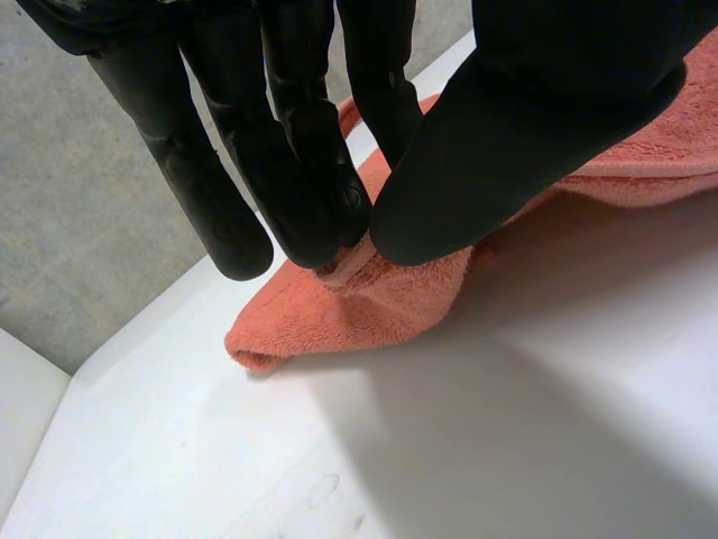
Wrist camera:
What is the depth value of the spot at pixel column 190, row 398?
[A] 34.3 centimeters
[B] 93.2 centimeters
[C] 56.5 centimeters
[A]
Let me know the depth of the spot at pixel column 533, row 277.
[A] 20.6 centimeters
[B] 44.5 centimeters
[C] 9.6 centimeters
[A]
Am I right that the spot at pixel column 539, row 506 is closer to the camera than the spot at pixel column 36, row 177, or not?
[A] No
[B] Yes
[B]
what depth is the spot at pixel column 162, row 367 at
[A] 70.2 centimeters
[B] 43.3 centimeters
[B]
